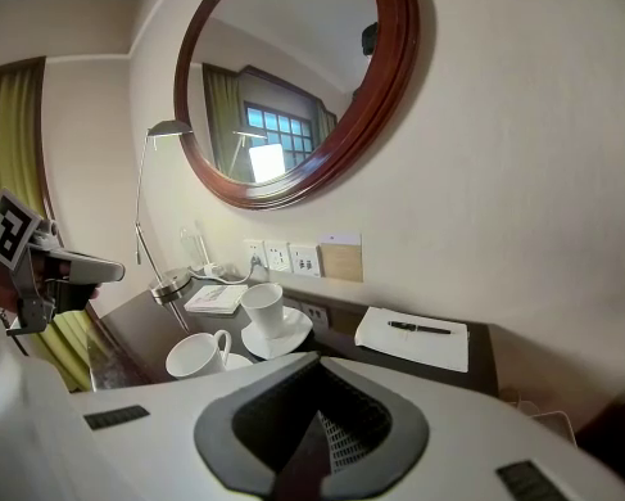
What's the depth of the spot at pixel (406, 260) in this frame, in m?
0.360 m

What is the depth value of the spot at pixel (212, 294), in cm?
55.1 cm

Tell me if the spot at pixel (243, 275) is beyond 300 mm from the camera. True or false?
True

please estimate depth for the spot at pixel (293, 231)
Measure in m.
0.491 m

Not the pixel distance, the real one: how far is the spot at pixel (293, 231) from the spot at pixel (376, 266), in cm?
22.3 cm

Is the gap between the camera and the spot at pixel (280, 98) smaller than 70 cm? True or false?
True

